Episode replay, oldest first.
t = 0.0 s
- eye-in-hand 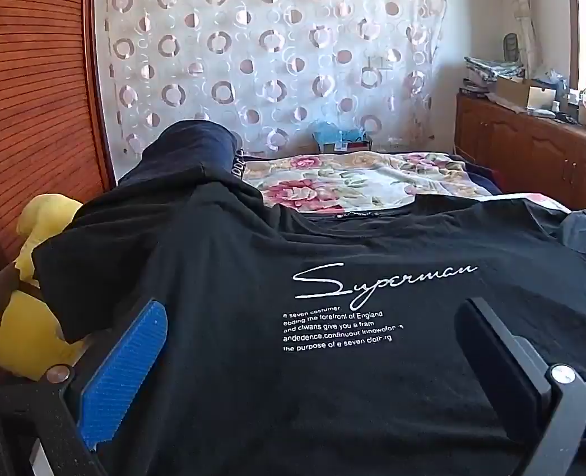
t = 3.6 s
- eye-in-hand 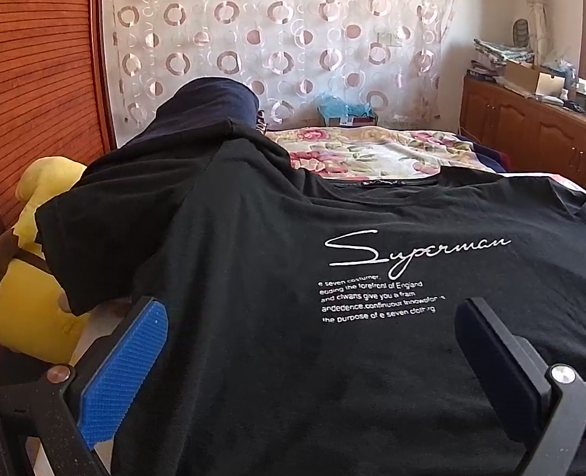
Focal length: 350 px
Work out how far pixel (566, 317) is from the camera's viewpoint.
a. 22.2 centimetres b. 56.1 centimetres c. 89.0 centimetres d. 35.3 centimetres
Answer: a. 22.2 centimetres
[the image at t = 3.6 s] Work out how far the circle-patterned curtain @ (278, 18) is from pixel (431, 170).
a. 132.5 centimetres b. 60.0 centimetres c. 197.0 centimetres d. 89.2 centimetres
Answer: a. 132.5 centimetres
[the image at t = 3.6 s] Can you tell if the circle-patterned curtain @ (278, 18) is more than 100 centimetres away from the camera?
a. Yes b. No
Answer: a. Yes
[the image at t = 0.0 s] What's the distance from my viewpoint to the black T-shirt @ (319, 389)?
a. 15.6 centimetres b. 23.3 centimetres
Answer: b. 23.3 centimetres
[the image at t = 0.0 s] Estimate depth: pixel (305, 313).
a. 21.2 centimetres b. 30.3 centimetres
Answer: b. 30.3 centimetres
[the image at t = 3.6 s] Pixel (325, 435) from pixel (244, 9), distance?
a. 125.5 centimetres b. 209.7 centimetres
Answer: b. 209.7 centimetres
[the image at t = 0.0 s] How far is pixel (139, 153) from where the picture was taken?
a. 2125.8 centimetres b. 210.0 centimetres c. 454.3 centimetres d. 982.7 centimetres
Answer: b. 210.0 centimetres
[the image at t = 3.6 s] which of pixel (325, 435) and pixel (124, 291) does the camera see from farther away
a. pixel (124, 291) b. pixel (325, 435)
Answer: a. pixel (124, 291)
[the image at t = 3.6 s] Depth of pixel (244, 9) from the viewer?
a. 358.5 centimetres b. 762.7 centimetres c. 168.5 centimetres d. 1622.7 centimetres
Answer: c. 168.5 centimetres
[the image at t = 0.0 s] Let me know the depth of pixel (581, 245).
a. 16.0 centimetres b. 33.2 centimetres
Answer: b. 33.2 centimetres
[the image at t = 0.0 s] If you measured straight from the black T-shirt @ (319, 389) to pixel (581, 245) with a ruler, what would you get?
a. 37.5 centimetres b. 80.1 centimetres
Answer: a. 37.5 centimetres
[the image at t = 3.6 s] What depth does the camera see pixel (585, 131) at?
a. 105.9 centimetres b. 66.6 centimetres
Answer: a. 105.9 centimetres
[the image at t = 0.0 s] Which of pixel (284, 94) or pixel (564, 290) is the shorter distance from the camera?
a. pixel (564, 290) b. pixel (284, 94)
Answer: a. pixel (564, 290)
